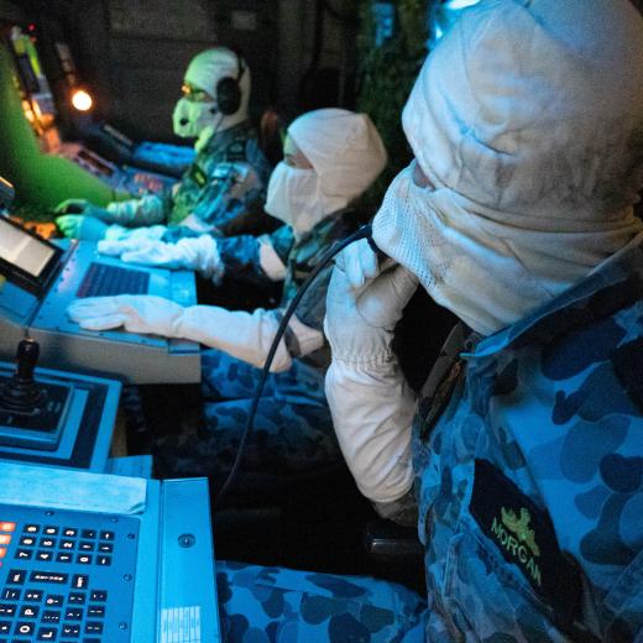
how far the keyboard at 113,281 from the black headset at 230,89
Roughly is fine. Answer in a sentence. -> The segment joining the keyboard at 113,281 and the black headset at 230,89 has a length of 3 ft.
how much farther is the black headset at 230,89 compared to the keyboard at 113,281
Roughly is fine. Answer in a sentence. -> Compared with the keyboard at 113,281, the black headset at 230,89 is farther from the lens by 2 ft.
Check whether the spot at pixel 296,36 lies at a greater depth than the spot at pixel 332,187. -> yes
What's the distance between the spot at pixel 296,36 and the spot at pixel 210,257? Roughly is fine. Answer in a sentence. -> The real-world distance between the spot at pixel 296,36 and the spot at pixel 210,257 is approximately 3 ft.
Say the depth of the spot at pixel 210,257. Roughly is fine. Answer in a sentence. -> Measured from the camera, the spot at pixel 210,257 is 8 ft away.
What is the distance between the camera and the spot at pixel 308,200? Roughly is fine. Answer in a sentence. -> The estimated depth of the spot at pixel 308,200 from the camera is 7 ft.
